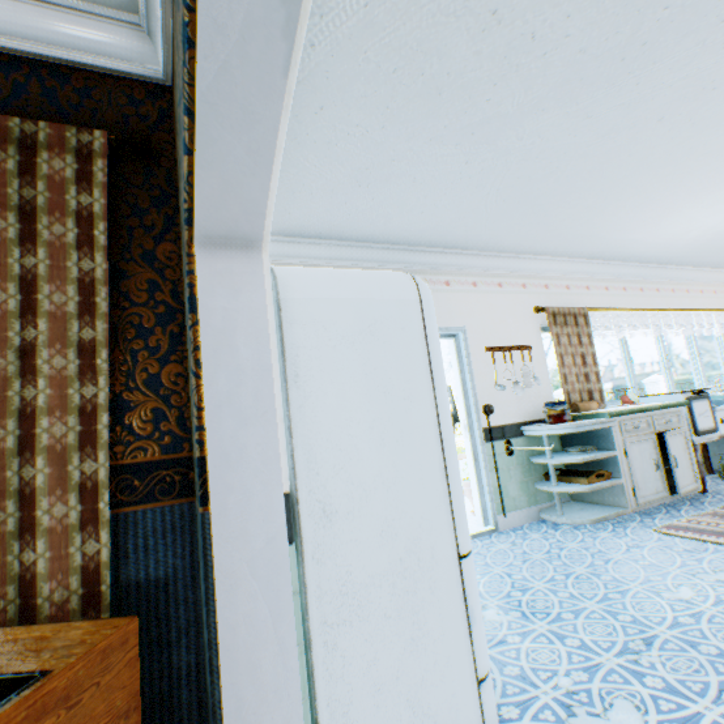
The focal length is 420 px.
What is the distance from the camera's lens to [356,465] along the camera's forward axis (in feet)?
5.51

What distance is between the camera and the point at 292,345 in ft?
5.45

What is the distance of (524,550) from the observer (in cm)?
387

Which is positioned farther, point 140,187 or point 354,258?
point 354,258

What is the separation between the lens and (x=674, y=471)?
4.68 metres

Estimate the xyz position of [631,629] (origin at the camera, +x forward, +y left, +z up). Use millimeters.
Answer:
(2390, -1529, -1511)

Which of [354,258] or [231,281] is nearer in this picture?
[231,281]

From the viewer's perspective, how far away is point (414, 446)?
70.8 inches

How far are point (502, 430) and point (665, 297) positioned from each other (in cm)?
411

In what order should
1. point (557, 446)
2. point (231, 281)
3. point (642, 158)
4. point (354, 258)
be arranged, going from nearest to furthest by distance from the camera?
point (231, 281), point (642, 158), point (354, 258), point (557, 446)

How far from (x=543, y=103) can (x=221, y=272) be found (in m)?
2.44

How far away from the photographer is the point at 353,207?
12.0 ft

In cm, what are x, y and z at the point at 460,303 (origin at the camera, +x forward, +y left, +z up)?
(495, -117, 70)

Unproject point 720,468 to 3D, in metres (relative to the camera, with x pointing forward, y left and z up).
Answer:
(6.03, -5.17, -1.53)

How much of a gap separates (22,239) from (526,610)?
3.33 m

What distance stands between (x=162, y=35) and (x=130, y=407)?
1.52m

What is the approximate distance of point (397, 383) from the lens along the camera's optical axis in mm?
1822

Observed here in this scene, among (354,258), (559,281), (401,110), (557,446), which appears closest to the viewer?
(401,110)

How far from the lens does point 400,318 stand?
189 centimetres

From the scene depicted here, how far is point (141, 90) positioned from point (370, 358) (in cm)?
161

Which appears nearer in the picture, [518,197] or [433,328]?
[433,328]

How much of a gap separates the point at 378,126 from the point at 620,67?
1456 millimetres

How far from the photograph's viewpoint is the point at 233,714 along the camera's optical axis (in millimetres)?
1285
